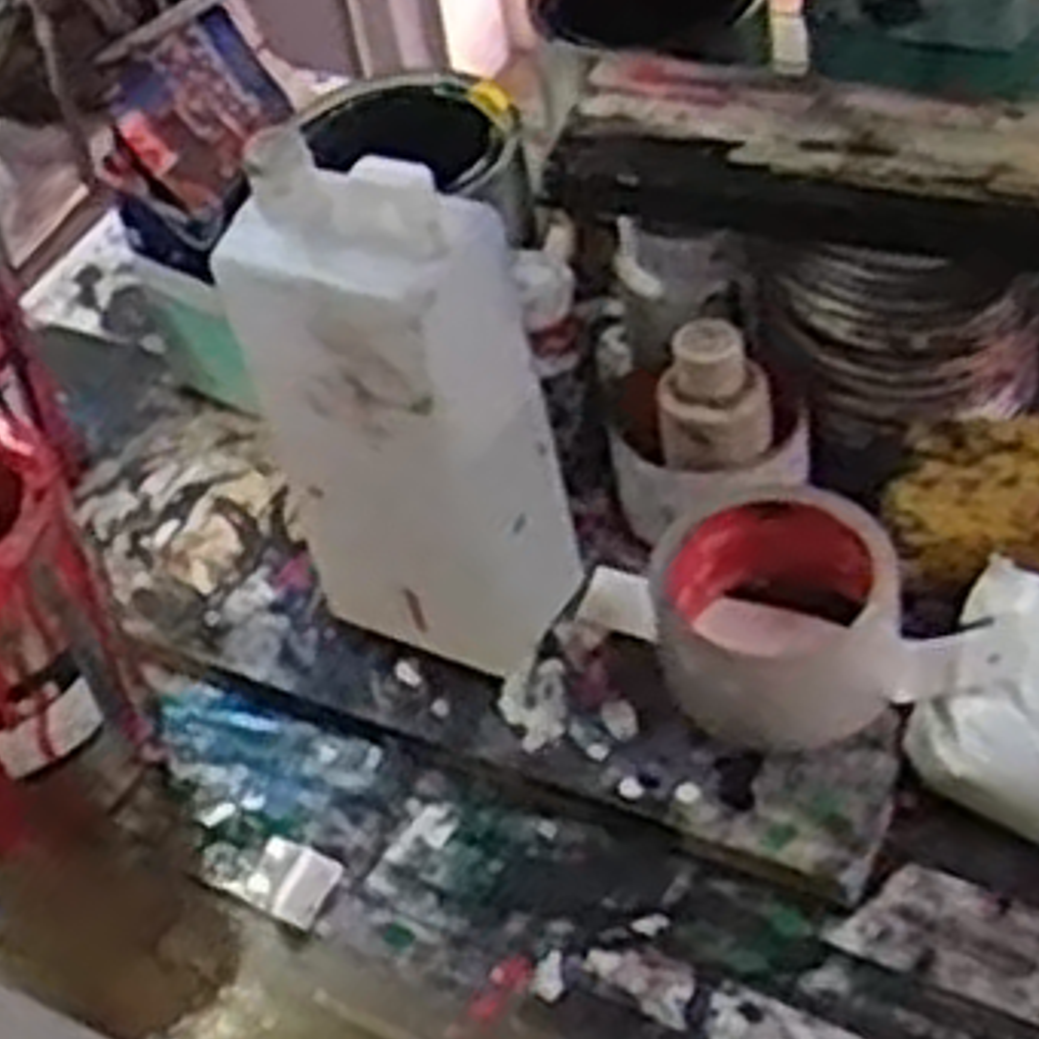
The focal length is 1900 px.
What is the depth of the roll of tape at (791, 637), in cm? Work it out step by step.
Edge pixels: (775, 490), (775, 754)
Real span ≈ 10.1 cm
Apparent span = 754 - 490 = 264 px
Depth = focal length * real span / apparent span = 1900 * 10.1 / 264 = 72.7 cm
